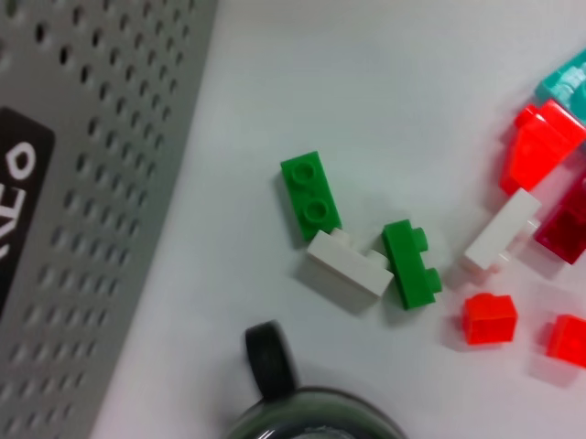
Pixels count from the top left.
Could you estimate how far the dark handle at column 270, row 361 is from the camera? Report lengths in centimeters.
about 17.8 cm
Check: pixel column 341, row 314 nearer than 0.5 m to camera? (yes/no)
yes
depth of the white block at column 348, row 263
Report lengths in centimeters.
about 20.5 cm
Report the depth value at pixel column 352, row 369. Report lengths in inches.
about 8.3 in
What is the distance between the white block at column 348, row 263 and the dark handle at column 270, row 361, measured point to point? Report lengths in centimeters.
about 4.8 cm
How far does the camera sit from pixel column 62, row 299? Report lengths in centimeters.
about 15.8 cm
